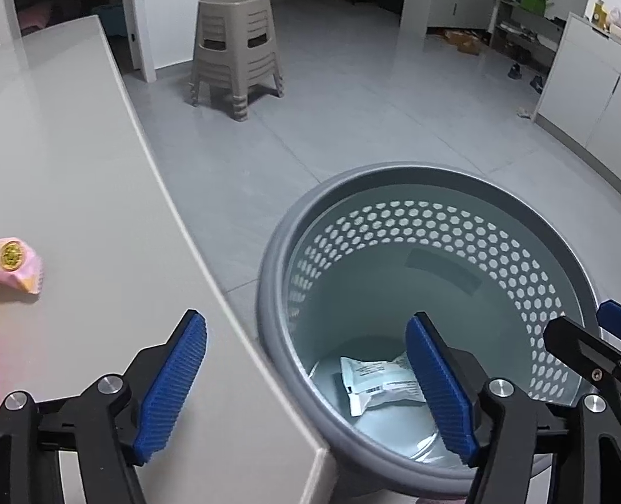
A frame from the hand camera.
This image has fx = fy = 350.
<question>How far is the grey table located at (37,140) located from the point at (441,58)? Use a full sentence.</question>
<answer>The direct distance between the grey table located at (37,140) and the point at (441,58) works out to 303.5 centimetres.</answer>
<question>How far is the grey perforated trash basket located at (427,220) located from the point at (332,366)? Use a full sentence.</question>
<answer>The direct distance between the grey perforated trash basket located at (427,220) and the point at (332,366) works out to 21.6 centimetres.</answer>
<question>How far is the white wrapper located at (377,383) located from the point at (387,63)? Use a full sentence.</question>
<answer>The direct distance between the white wrapper located at (377,383) and the point at (387,63) works out to 244.8 centimetres.</answer>
